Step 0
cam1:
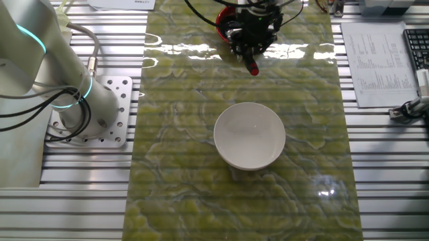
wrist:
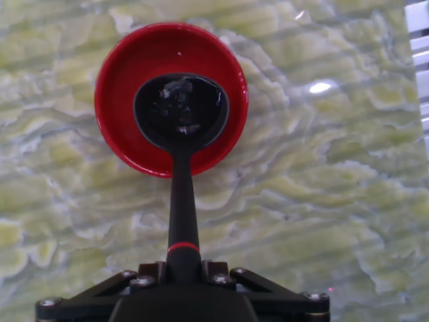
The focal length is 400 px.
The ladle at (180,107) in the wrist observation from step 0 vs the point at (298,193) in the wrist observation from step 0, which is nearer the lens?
ladle at (180,107) in the wrist observation from step 0
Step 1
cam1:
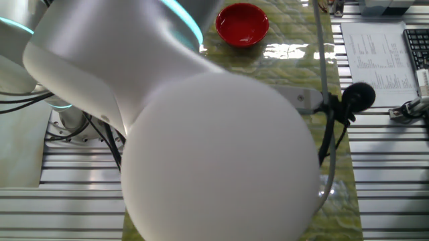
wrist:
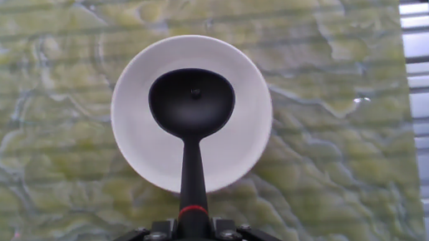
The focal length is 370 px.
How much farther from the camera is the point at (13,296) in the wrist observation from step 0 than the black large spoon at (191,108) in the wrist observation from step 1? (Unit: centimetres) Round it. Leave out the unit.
19
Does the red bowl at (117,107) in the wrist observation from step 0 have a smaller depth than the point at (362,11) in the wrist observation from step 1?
Yes.
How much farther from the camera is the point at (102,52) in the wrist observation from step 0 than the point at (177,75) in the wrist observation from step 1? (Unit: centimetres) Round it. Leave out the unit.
15
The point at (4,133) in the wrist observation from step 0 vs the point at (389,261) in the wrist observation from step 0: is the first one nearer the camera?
Yes.
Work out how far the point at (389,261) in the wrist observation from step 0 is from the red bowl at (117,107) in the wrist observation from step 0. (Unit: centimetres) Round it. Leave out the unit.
40
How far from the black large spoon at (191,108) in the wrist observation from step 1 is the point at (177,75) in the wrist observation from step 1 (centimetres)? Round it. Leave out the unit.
3
